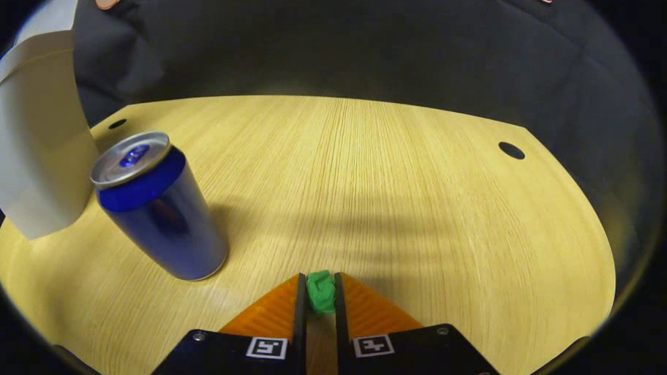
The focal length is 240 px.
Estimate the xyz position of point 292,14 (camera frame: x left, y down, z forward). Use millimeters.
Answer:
(58, -319, 277)

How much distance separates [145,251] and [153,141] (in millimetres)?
75

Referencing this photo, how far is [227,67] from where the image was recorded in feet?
1.204

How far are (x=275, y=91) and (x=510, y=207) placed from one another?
0.450 metres

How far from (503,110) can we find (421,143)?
0.916 ft

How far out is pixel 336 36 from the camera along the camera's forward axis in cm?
31.2

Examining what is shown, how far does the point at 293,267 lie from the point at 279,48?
390 millimetres

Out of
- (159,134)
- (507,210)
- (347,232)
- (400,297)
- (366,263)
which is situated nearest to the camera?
(159,134)

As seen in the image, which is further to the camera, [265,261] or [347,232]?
[347,232]

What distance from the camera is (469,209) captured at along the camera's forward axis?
0.714ft

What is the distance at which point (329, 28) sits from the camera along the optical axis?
301 mm

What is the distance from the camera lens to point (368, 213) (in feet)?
0.685

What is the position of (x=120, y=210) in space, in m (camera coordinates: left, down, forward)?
(0.096, 0.013, 0.073)

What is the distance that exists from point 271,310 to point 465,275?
153 mm

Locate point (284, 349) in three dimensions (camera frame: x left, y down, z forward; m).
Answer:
(0.015, 0.067, 0.064)

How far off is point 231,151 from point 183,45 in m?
0.318

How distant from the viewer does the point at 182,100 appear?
0.424 m

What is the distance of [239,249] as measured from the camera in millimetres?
170

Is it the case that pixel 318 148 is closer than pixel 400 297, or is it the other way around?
pixel 400 297

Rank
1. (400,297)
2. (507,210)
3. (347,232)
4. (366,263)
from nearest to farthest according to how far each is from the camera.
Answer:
1. (400,297)
2. (366,263)
3. (347,232)
4. (507,210)

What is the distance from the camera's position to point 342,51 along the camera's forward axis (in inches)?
13.24

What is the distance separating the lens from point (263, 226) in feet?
0.625

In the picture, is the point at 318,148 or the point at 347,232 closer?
the point at 347,232
